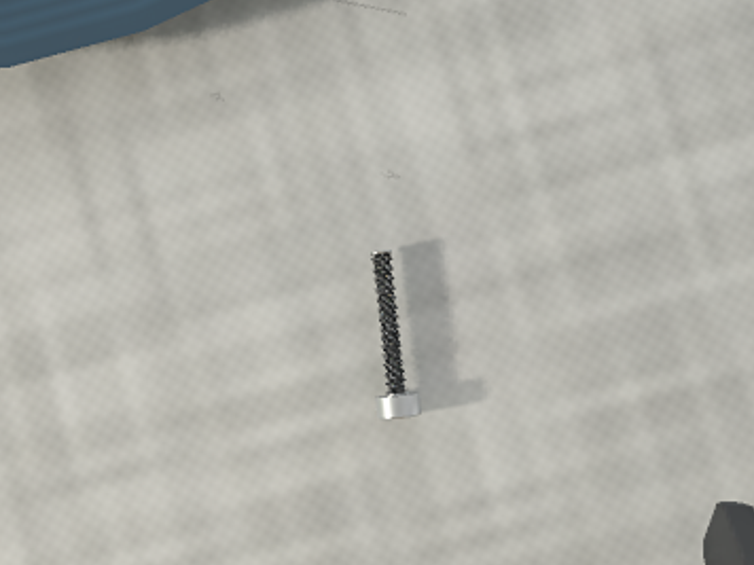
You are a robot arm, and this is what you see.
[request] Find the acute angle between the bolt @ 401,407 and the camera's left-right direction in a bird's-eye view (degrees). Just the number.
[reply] 84
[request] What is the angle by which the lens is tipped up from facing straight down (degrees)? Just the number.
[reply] 2
